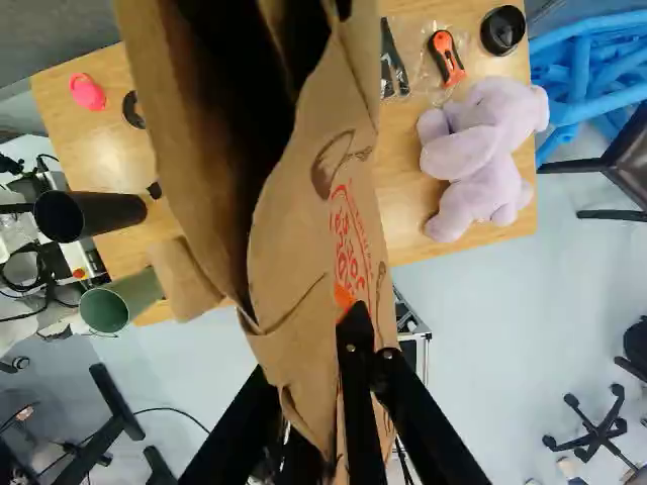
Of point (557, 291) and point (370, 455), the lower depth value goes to point (370, 455).
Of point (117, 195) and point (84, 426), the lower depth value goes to point (117, 195).
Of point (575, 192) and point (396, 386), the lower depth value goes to point (396, 386).
